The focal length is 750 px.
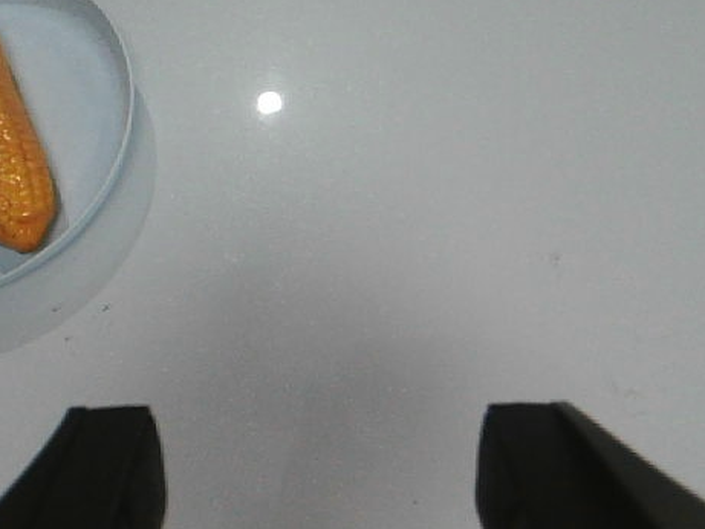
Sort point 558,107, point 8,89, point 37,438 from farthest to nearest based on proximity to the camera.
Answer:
point 558,107
point 8,89
point 37,438

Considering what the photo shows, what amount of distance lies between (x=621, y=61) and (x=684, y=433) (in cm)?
17.5

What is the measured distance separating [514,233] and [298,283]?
3.91 inches

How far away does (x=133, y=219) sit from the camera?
1.151 feet

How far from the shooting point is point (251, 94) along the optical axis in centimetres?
37.3

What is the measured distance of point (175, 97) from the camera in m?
0.373

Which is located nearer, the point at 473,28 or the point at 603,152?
the point at 603,152

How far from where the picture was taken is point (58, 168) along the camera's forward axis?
36.0cm

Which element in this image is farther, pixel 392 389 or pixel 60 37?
pixel 60 37

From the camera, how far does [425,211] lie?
34.9 cm

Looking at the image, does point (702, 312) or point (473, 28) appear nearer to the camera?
point (702, 312)

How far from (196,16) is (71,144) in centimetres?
9.5

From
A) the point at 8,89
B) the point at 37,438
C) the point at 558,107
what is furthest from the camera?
the point at 558,107

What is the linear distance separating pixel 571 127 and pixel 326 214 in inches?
4.79

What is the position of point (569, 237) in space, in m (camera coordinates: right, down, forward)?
(0.096, -0.012, 0.343)

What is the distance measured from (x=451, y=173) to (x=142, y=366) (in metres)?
0.166

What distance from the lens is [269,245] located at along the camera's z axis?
34.5 cm

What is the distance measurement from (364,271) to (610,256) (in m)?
0.107

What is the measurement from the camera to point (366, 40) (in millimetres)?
381

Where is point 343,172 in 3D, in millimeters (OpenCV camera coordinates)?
(-4, -44, 357)

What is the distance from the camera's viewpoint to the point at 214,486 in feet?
1.015

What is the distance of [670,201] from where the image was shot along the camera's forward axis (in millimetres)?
347

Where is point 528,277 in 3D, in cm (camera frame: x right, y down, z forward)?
(7.7, 0.6, 33.7)
